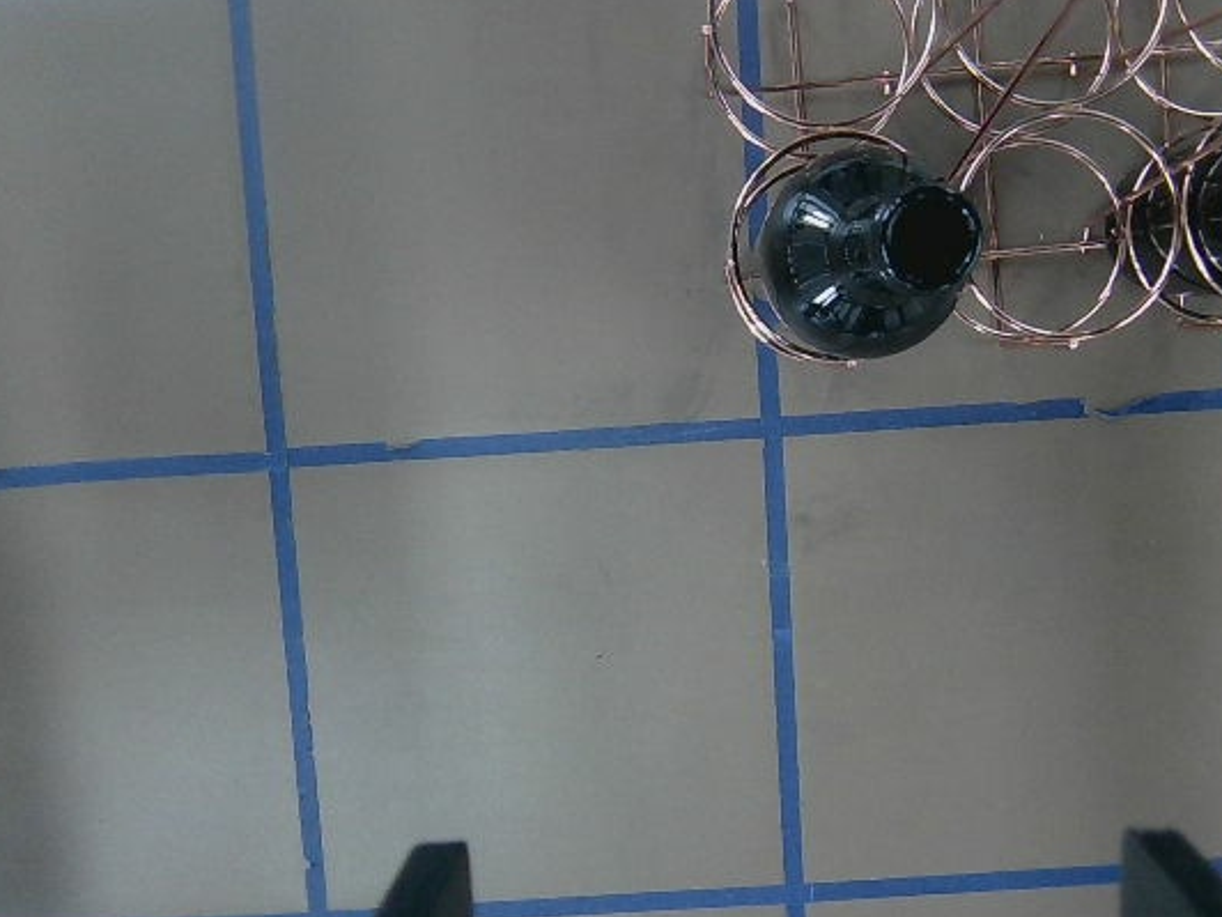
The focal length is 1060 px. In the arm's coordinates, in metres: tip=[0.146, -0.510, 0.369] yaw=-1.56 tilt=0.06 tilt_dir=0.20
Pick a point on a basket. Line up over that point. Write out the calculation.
Basket: pixel (1004, 54)
Spot straight below the gripper: (747, 562)
Error right in the image ≈ 0.127 m
Error up in the image ≈ 0.241 m
Image right, in the arm's axes = (cos(yaw), sin(yaw)) = (cos(-1.56), sin(-1.56)) = (0.011, -1.000)
Image up, in the arm's axes = (-sin(yaw), cos(yaw)) = (1.000, 0.011)
Move = error right * image right + error up * image up = 0.127 * (0.011, -1.000) + 0.241 * (1.000, 0.011) = (0.242, -0.124) m
New position = tip + move = (0.146, -0.510) + (0.242, -0.124) = (0.388, -0.634) m
Length of the move = sqrt(0.242^2 + (-0.124)^2) = 0.272 m
Lined up to begin with (within 0.02 m)? 0.272 >= 0.02, so no
